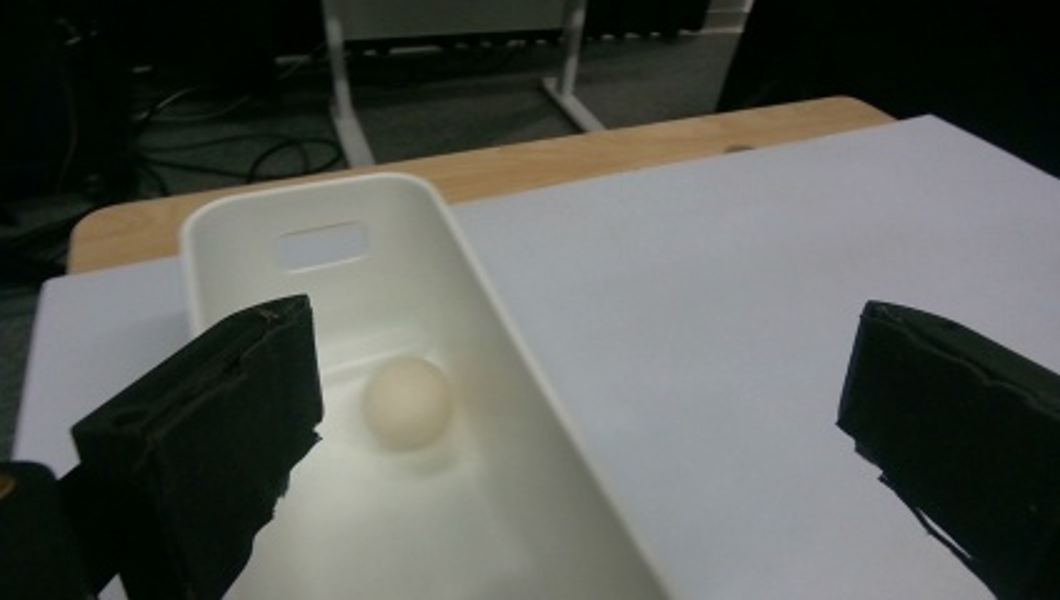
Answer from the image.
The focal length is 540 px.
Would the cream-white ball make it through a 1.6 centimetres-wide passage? Nope
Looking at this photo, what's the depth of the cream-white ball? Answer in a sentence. The camera is 24.0 centimetres from the cream-white ball.
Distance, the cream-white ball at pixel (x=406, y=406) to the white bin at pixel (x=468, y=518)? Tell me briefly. Around 5.5 centimetres.
